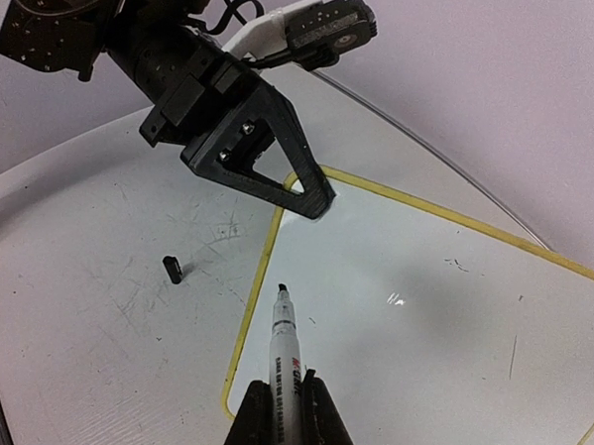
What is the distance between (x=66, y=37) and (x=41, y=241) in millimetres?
317

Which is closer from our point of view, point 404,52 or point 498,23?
point 498,23

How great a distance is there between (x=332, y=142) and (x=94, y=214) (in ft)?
1.235

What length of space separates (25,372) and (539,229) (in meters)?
0.734

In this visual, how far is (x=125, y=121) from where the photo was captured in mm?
548

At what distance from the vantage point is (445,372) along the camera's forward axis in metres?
0.189

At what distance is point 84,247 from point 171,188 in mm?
143

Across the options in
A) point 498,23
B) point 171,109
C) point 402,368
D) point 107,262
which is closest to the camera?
point 171,109

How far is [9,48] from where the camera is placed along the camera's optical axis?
0.489 feet

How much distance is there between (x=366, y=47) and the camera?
2.024 feet

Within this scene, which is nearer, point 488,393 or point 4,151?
point 488,393

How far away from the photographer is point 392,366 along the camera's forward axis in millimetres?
198

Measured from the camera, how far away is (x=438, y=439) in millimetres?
193

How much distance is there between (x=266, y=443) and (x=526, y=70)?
0.541 meters

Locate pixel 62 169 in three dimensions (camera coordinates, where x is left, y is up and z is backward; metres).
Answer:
(0.375, 0.085, -0.456)

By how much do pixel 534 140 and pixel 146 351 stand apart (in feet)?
1.910

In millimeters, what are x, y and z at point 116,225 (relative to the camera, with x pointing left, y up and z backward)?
(231, -4, -397)

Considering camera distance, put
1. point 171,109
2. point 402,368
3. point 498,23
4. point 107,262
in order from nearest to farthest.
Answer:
point 171,109, point 402,368, point 107,262, point 498,23

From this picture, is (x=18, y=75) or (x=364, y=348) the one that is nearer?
(x=364, y=348)

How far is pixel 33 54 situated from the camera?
16.0cm

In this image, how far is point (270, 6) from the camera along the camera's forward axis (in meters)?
0.630

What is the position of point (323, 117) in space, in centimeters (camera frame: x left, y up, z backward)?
(-4.8, 18.7, -58.9)

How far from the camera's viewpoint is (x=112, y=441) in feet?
0.776
